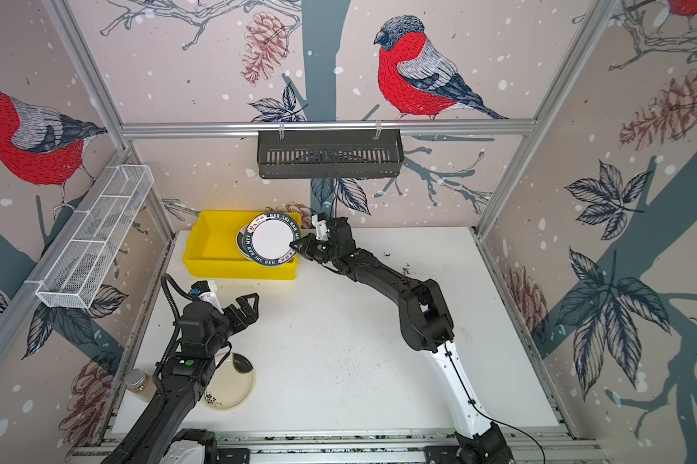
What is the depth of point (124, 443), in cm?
45.3
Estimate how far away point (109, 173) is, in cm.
90.1
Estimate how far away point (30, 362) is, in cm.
66.9
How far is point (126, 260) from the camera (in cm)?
101.3
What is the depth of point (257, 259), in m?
1.022
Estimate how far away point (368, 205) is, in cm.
123.0
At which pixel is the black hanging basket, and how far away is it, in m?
(282, 153), 0.972 m
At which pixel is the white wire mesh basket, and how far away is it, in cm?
(74, 278), 71.7 cm
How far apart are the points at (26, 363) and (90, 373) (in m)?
0.201
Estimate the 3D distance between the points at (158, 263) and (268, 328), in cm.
54.4
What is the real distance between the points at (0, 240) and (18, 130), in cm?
22.8
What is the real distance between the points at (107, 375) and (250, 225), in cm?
59.2
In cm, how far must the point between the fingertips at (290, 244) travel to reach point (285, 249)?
2.3
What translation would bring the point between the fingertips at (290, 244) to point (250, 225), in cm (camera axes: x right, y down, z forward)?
-13.1, -6.3, 2.1
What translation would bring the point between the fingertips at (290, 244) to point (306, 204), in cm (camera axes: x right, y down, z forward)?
4.8, -15.7, 18.4
